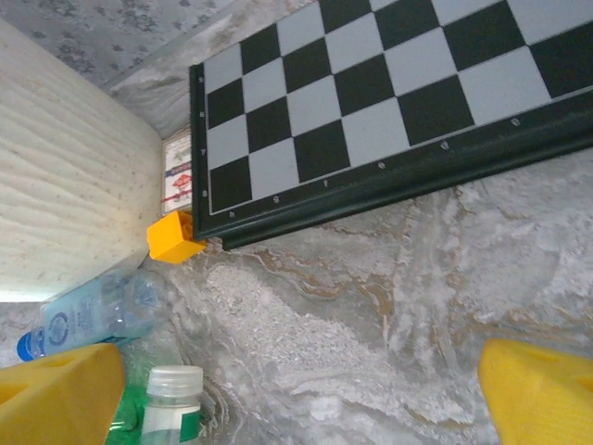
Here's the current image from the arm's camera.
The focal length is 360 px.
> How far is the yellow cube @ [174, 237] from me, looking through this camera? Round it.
Roughly 12 in.
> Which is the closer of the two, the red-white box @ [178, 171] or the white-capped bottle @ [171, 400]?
Closer: the white-capped bottle
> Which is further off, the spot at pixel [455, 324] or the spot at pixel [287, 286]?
It's the spot at pixel [287, 286].
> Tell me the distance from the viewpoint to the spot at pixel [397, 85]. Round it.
It's 10 in away.
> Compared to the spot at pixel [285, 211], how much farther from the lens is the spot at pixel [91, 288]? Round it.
It's 2 in deeper.
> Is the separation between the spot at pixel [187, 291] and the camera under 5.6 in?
No
